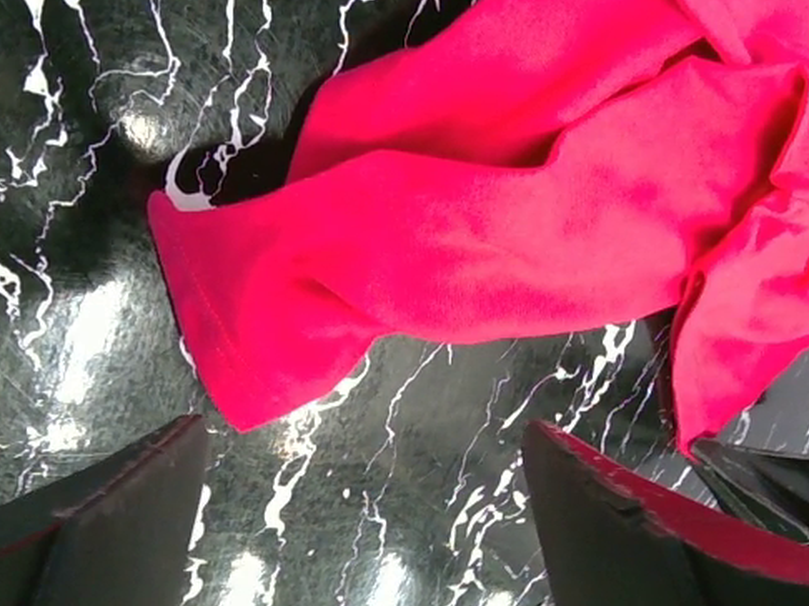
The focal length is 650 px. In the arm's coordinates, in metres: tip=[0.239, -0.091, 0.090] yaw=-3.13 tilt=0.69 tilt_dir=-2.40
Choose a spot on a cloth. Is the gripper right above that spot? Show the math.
Cloth: pixel (646, 129)
Going straight down, the gripper lands at: (261, 341)
Error right in the image ≈ 0.158 m
Error up in the image ≈ 0.056 m
Image right, in the arm's axes = (cos(yaw), sin(yaw)) = (cos(-3.13), sin(-3.13)) = (-1.000, -0.012)
Image up, in the arm's axes = (-sin(yaw), cos(yaw)) = (0.012, -1.000)
Move = error right · image right + error up · image up = 0.158 · (-1.000, -0.012) + 0.056 · (0.012, -1.000) = (-0.157, -0.058) m
Target = tip + move = (0.239, -0.091) + (-0.157, -0.058) = (0.082, -0.149) m
Length of the move = √((-0.157)² + (-0.058)²) = 0.167 m
Lined up (within 0.02 m)? 0.167 ≥ 0.02, so no
